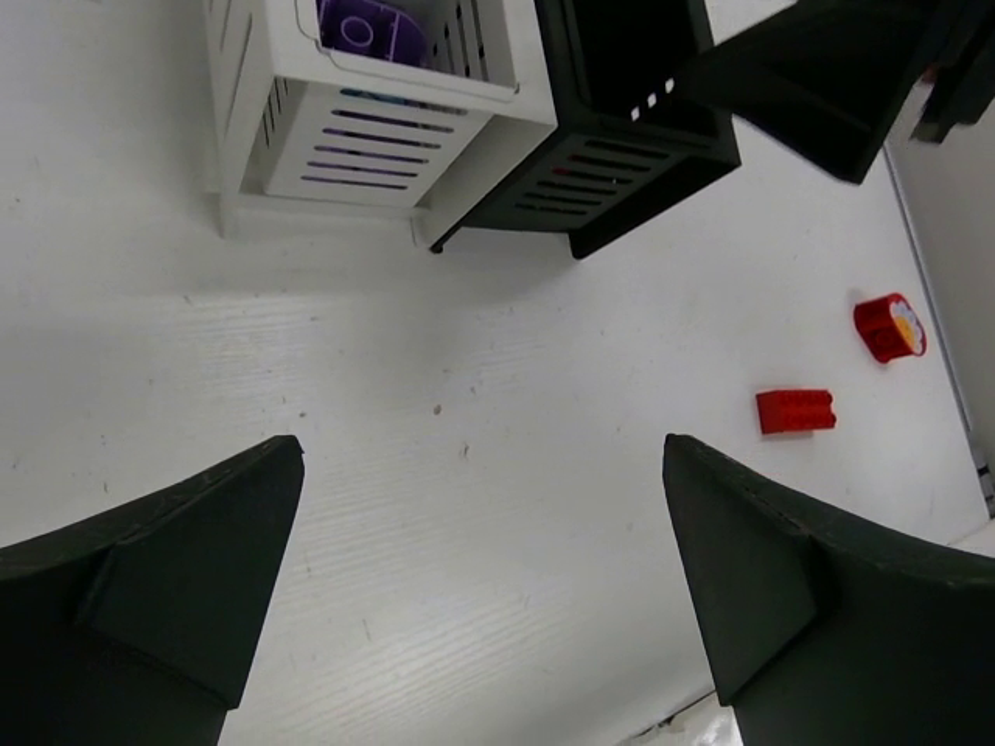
Prompt: I'm curious how wide the red lego seen at (799, 411) is.
Response: 30 mm

Prompt: Which one's further back, the black container seen at (633, 148) or the red lego seen at (799, 411)?
Response: the red lego

